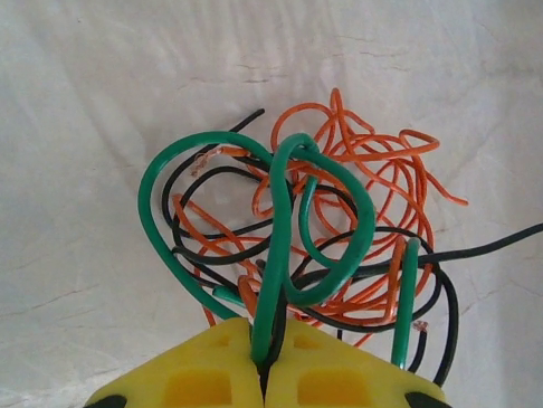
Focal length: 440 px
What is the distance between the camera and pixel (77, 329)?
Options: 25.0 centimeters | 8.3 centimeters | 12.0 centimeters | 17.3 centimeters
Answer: 12.0 centimeters
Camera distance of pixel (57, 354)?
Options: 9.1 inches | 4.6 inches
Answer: 4.6 inches
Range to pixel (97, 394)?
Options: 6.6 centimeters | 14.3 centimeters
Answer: 6.6 centimeters
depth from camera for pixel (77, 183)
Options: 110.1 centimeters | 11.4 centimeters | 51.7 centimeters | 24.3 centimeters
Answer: 11.4 centimeters
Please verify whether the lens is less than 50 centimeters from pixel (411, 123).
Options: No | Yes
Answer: Yes
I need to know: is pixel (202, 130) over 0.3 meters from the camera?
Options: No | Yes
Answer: No
